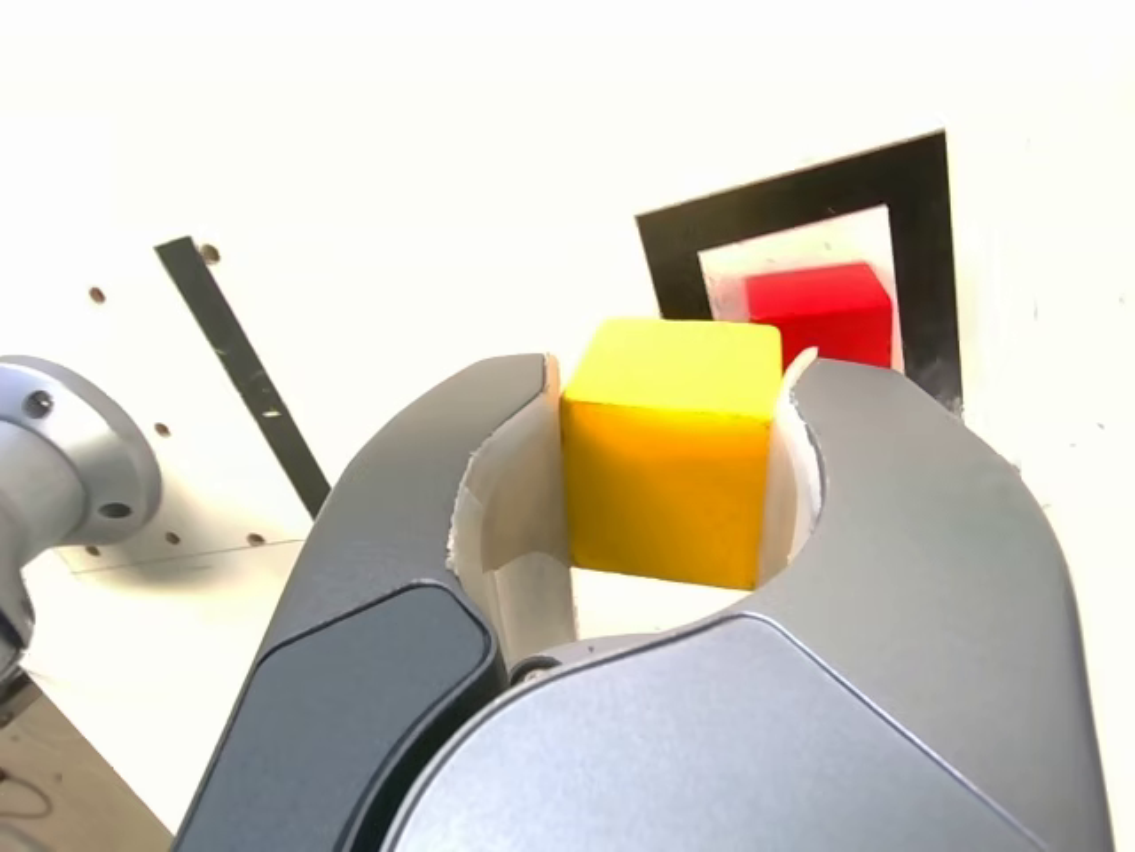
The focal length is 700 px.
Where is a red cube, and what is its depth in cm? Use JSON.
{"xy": [834, 309], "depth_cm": 20.4}
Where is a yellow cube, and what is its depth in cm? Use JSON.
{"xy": [680, 489], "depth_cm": 11.1}
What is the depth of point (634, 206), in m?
0.237
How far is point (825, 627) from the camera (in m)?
0.061
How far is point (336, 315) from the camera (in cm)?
27.9
